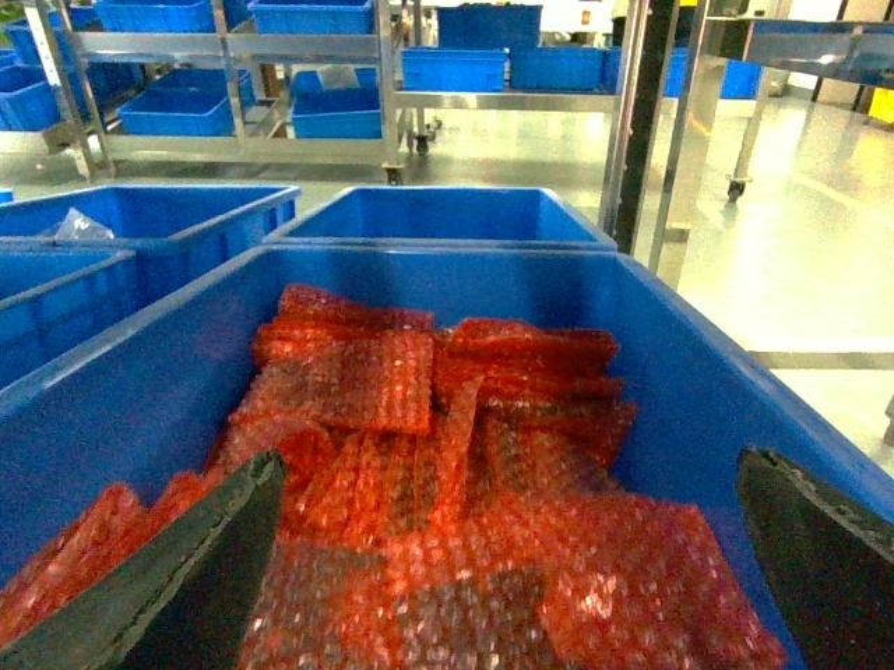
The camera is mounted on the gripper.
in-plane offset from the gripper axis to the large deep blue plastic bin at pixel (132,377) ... left 0.191 m, down 0.098 m
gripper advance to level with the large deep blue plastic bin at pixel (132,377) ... 0.176 m
